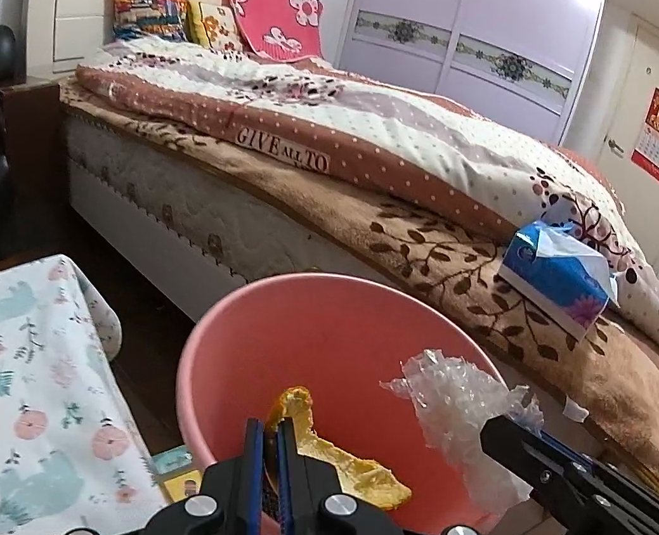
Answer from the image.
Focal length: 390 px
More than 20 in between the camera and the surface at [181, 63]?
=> Yes.
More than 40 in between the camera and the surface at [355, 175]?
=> No.
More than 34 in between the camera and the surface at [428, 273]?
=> No.
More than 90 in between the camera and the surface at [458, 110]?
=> No.
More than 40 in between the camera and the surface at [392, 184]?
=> No.
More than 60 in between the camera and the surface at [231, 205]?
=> No.
